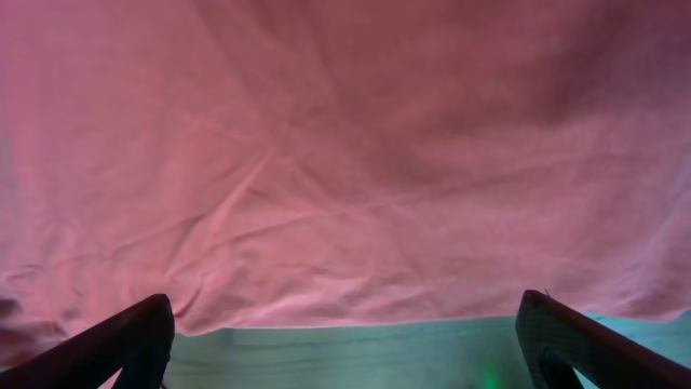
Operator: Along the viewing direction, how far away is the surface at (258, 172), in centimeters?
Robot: 17.7
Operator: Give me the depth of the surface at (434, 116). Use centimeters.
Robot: 13.9
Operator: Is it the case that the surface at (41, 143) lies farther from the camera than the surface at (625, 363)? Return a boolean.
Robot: True
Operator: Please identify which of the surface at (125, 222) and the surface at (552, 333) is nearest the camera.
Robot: surface at (552, 333)
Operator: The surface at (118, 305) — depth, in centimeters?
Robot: 29.7
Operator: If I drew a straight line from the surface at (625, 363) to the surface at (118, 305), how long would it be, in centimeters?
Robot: 34.5
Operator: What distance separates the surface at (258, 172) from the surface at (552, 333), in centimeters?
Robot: 13.9
